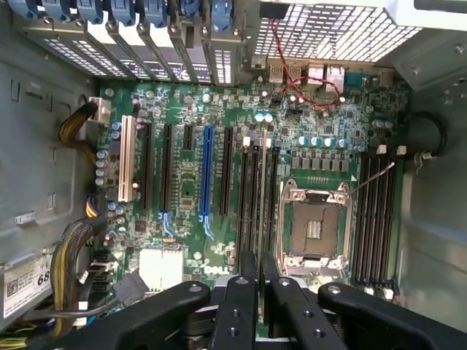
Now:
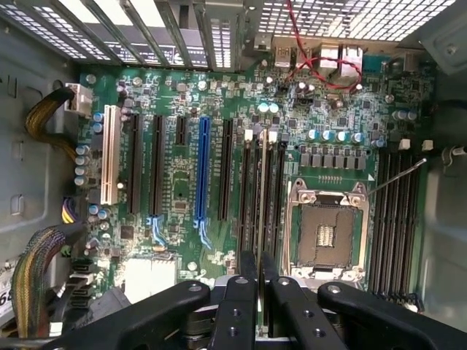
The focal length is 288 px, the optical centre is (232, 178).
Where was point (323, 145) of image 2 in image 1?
[312, 150]
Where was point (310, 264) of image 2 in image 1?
[300, 254]
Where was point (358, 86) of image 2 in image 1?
[342, 99]
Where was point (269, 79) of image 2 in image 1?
[264, 93]
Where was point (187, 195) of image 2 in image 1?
[193, 193]
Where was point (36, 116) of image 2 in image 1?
[68, 127]
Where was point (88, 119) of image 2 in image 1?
[107, 127]
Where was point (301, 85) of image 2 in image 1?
[292, 98]
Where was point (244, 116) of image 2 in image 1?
[243, 124]
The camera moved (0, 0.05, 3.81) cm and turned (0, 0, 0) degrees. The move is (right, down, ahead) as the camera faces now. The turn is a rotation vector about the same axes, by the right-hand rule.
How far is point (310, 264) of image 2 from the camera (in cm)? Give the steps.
Match in image 1: (300, 254)
Lens distortion: small
Without the rotation = (300, 254) rotated by (0, 0, 0) degrees = (300, 254)
Parallax in x = 300 − 310 = -10 px
Pixels from centre = 300 − 232 = 68 px
Depth = (focal length × move right − pixels from centre × move ahead) ÷ parallax = (288 × 0 − 68 × 3.81) ÷ (-10) = (0 − 259.08) ÷ (-10) = -259.08 ÷ (-10) = 25.9 cm
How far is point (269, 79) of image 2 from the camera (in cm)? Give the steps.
Match in image 1: (264, 93)
Lens distortion: small
Without the rotation = (264, 93) rotated by (0, 0, 0) degrees = (264, 93)
Parallax in y = 93 − 79 = 14 px
Pixels from centre = 93 − 178 = -85 px
Depth = (focal length × move down − pixels from centre × move ahead) ÷ parallax = (288 × 0.05 − (-85) × 3.81) ÷ 14 = (14.4 − (-323.85)) ÷ 14 = 338.25 ÷ 14 = 24.2 cm
